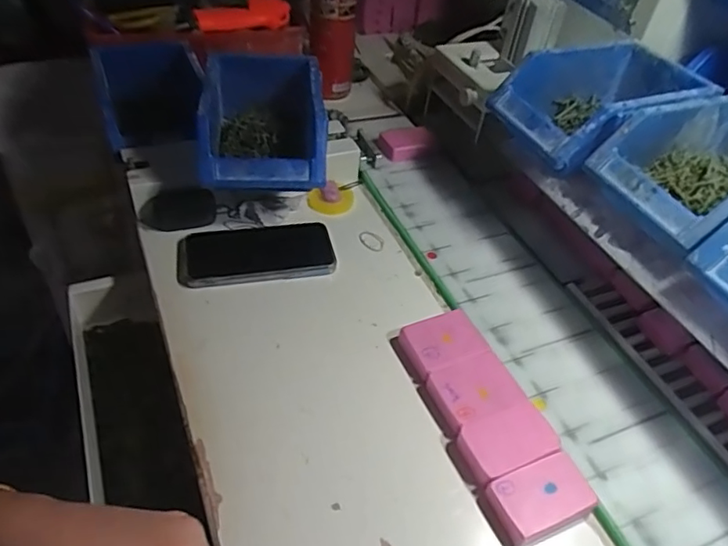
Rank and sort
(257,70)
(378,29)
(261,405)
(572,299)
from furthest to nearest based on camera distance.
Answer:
(378,29) > (257,70) > (572,299) > (261,405)

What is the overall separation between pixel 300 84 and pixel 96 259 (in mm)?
397

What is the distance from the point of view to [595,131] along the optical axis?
49.6 cm

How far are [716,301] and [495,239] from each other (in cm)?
23.9

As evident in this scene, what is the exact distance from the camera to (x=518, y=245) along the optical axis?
62.8cm

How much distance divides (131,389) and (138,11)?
1.829ft

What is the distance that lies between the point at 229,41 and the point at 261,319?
0.464 meters

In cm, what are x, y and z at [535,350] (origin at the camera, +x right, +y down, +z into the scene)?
(15.6, 7.1, 51.6)

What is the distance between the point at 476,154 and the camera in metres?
0.706

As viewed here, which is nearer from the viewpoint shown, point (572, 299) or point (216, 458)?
point (216, 458)

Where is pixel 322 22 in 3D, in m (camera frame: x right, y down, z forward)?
(-0.058, -0.345, 0.780)

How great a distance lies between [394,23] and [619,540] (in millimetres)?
944

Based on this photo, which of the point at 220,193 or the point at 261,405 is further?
the point at 220,193

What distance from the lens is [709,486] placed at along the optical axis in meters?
0.439

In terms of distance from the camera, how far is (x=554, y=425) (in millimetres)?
463

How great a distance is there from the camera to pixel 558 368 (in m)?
0.504

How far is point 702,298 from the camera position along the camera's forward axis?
1.429 ft

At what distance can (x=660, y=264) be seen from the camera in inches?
18.30

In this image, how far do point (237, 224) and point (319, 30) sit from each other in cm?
35.4

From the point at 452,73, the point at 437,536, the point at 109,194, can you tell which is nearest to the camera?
the point at 437,536

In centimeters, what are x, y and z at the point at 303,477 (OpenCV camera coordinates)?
(-4.5, 15.2, 42.2)

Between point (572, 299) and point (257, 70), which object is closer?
point (572, 299)

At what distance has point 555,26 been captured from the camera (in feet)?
2.154
